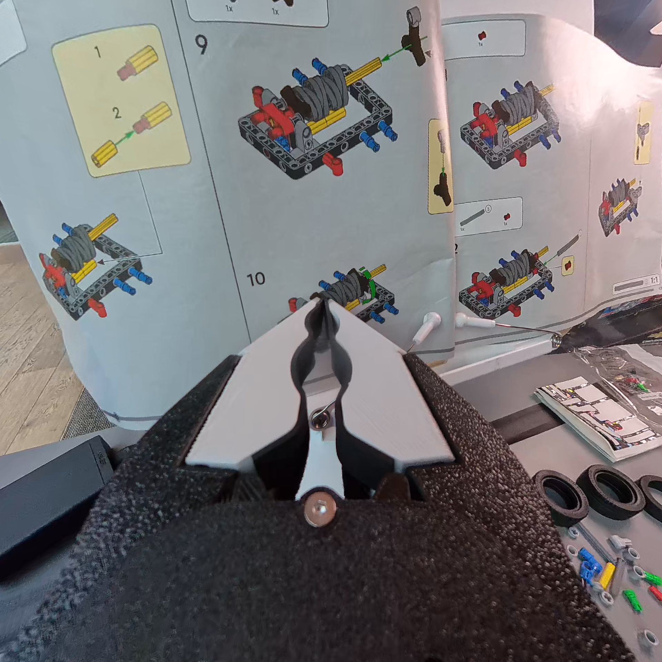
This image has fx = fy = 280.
the instruction pages at (x=322, y=142) depth from viewpoint = 13 centimetres
the surface at (x=314, y=92) ↔ the instruction pages at (x=322, y=142) distance = 2 centimetres
the small booklet at (x=602, y=415) observed depth = 34 centimetres
the instruction page at (x=304, y=161) distance to camera = 13 centimetres
the small booklet at (x=602, y=415) to the instruction page at (x=304, y=161) dist = 44 centimetres
the surface at (x=107, y=99) depth estimate = 11 centimetres
the surface at (x=314, y=92) depth estimate = 12 centimetres
